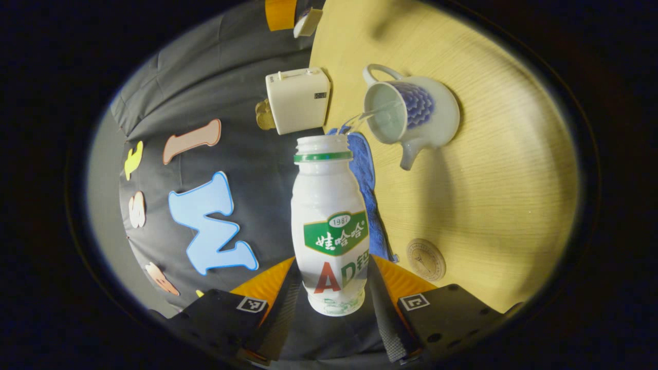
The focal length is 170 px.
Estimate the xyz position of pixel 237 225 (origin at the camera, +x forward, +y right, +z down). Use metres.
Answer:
(0.418, -0.272, 0.132)

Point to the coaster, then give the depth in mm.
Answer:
(425, 259), 229 mm

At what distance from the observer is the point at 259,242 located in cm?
43.0

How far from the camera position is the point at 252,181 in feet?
1.482

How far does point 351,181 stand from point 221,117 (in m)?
0.612

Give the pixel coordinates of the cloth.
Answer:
(367,195)

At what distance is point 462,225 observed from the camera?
0.153 meters

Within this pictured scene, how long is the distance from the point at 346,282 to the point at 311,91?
40.4 cm

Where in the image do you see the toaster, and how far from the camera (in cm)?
(298, 100), 33.6 cm

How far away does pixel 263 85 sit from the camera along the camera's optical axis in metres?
0.485

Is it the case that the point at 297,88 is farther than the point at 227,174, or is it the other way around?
the point at 227,174

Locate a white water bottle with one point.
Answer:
(329,205)

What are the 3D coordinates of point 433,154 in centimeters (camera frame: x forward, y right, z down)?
(18.4, 14.3, -4.9)

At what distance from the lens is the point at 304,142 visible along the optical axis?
92 millimetres

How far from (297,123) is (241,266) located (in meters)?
0.532

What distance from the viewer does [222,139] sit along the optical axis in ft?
1.463

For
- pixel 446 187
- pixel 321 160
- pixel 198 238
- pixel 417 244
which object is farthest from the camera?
pixel 198 238

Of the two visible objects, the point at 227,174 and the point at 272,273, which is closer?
the point at 272,273

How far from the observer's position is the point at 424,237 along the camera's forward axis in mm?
232

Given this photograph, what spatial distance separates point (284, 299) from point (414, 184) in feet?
0.816

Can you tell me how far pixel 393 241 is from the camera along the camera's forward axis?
1.083 feet
